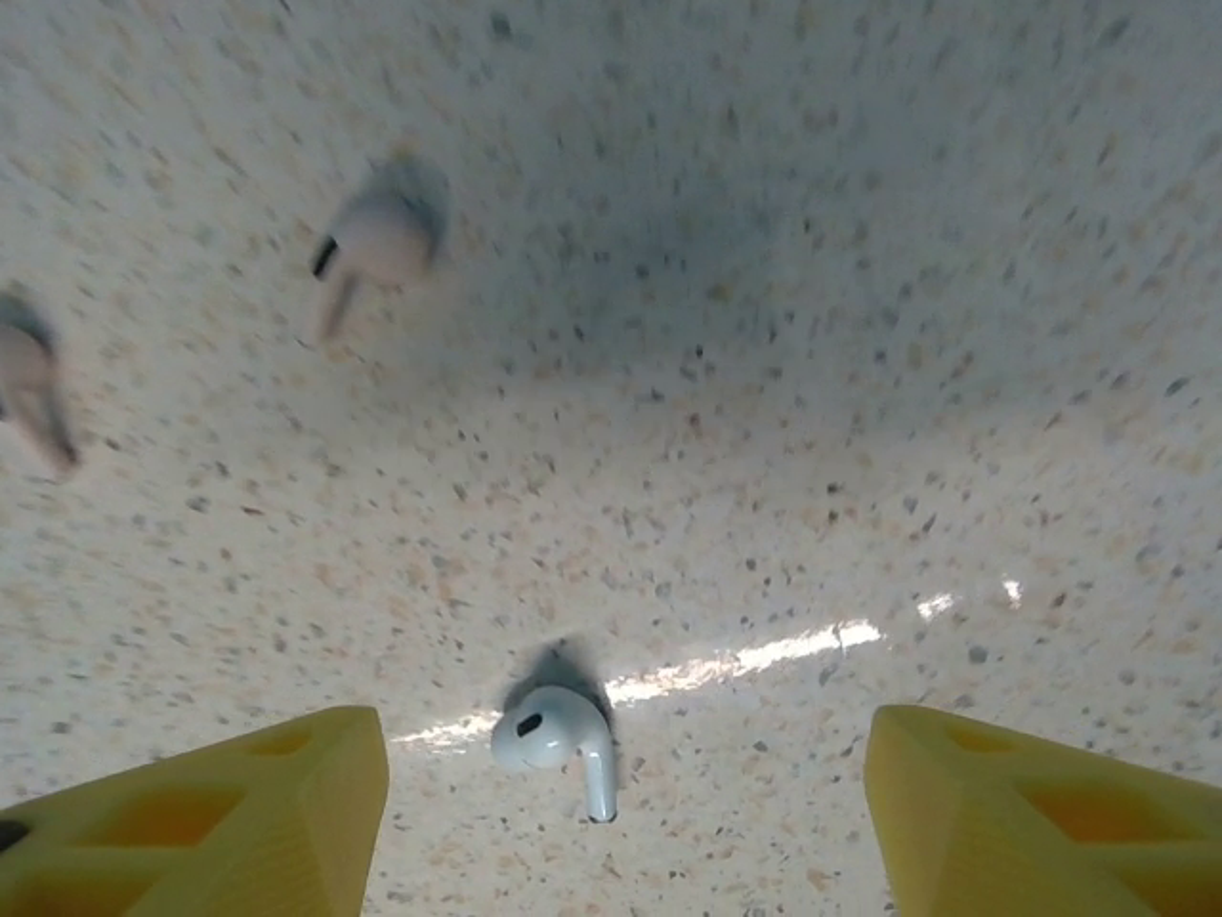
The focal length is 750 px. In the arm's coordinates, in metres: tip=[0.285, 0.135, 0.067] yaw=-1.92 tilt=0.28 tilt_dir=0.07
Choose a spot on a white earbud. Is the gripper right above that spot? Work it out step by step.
White earbud: at (556, 738)
Going straight down, the gripper lands at: (655, 584)
Offset right in the picture ≈ -0.018 m
Offset up in the picture ≈ -0.027 m
Picture right, in the arm's axes = (cos(yaw), sin(yaw)) = (cos(-1.92), sin(-1.92)) = (-0.342, -0.940)
Picture up, in the arm's axes = (-sin(yaw), cos(yaw)) = (0.940, -0.342)
Move = offset right × picture right + offset up × picture up = -0.018 × (-0.342, -0.940) + (-0.027) × (0.940, -0.342) = (-0.019, 0.026) m
Target = tip + move = (0.285, 0.135) + (-0.019, 0.026) = (0.266, 0.161) m
Length of the move = √((-0.019)² + 0.026²) = 0.032 m
Lined up (within 0.02 m)? 0.032 ≥ 0.02, so no
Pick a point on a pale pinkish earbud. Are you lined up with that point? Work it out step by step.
Pale pinkish earbud: at (384, 239)
Going straight down, the gripper lands at: (655, 584)
Offset right in the picture ≈ -0.046 m
Offset up in the picture ≈ 0.064 m
Picture right, in the arm's axes = (cos(yaw), sin(yaw)) = (cos(-1.92), sin(-1.92)) = (-0.342, -0.940)
Picture up, in the arm's axes = (-sin(yaw), cos(yaw)) = (0.940, -0.342)
Move = offset right × picture right + offset up × picture up = -0.046 × (-0.342, -0.940) + 0.064 × (0.940, -0.342) = (0.076, 0.021) m
Target = tip + move = (0.285, 0.135) + (0.076, 0.021) = (0.361, 0.156) m
Length of the move = √(0.076² + 0.021²) = 0.079 m
Lined up (within 0.02 m)? 0.079 ≥ 0.02, so no
